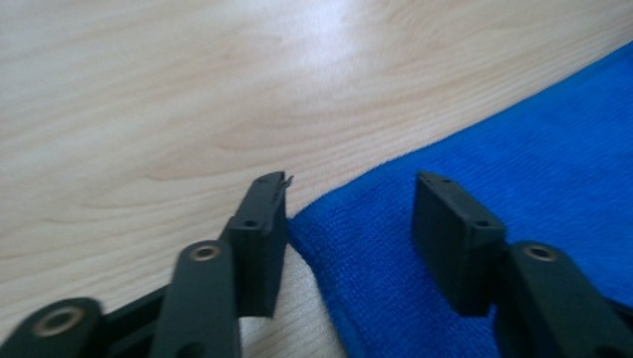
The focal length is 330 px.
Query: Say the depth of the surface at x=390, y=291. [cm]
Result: 8.9 cm
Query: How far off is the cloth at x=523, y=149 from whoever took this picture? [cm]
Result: 12.4 cm
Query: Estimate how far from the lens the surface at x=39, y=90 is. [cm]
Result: 14.8 cm
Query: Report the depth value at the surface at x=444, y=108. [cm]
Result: 15.1 cm
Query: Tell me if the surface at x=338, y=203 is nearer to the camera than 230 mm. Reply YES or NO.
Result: YES
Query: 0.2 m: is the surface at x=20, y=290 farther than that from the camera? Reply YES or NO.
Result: NO
